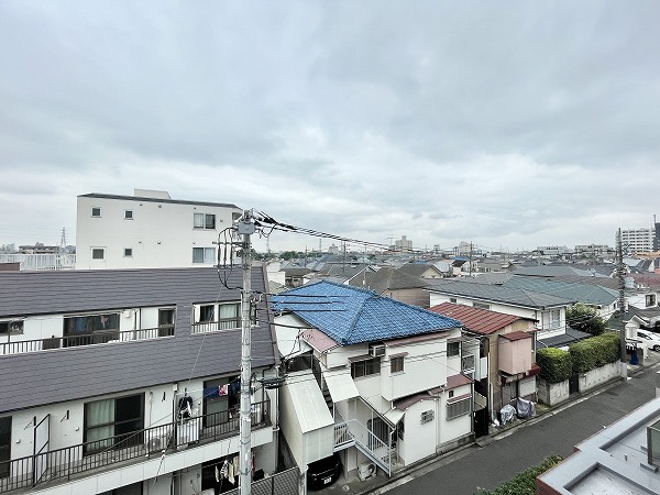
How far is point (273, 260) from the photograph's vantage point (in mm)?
55750

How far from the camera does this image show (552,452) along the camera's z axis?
11977 mm

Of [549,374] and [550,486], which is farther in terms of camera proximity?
[549,374]

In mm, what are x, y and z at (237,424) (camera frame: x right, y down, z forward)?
(-3110, 5907, 9734)

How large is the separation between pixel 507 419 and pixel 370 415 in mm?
7663

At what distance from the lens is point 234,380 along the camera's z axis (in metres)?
10.1

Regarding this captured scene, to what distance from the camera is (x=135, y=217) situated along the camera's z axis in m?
22.2

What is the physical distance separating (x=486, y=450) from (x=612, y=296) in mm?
22683

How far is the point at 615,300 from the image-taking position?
24781 mm

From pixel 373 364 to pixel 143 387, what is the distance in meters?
7.74

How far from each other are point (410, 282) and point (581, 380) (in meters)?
13.8

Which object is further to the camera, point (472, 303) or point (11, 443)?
point (472, 303)

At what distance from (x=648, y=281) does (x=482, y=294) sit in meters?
33.8

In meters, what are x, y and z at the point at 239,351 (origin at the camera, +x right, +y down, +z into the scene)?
(-3.24, 3.71, 10.39)

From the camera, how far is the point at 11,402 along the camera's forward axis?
7.54 m

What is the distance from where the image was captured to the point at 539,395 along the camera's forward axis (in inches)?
636

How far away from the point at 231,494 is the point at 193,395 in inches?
120

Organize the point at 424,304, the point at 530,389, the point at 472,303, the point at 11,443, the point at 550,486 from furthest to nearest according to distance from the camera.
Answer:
the point at 424,304
the point at 472,303
the point at 530,389
the point at 11,443
the point at 550,486

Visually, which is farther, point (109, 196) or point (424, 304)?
point (424, 304)

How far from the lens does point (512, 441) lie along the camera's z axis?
12805mm

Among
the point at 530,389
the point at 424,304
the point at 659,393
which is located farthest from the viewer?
the point at 424,304

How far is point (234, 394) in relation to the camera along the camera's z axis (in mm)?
10164

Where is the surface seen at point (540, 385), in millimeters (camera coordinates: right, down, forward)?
(11697, 7666, 16156)
